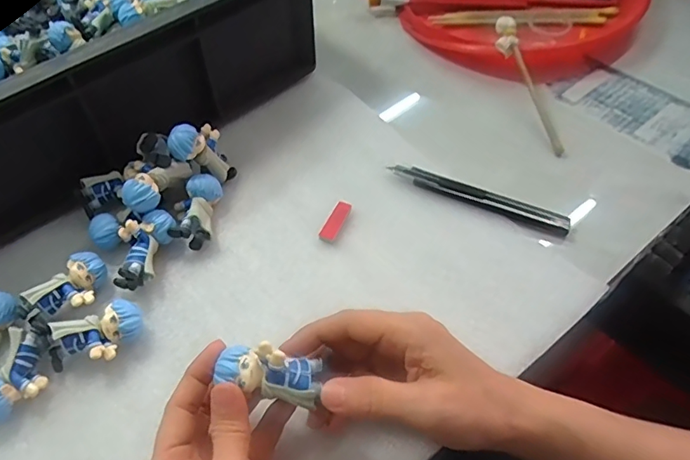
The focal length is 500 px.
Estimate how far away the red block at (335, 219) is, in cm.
38.4
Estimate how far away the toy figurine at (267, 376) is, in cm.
25.9
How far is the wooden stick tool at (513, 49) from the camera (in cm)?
43.5
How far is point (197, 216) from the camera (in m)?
0.38
